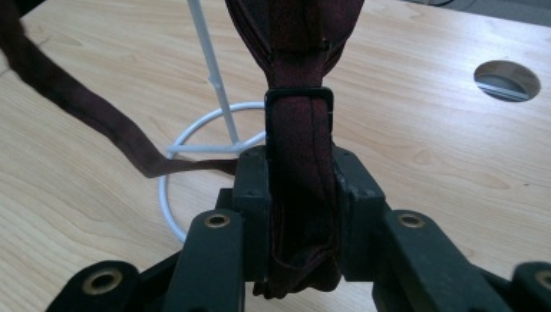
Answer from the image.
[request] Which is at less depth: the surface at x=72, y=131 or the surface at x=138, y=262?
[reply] the surface at x=138, y=262
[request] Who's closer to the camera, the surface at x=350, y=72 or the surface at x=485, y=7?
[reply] the surface at x=350, y=72
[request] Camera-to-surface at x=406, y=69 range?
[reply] 282 mm
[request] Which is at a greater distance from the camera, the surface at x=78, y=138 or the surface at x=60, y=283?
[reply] the surface at x=78, y=138
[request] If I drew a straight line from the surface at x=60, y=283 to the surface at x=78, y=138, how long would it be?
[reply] 129 mm
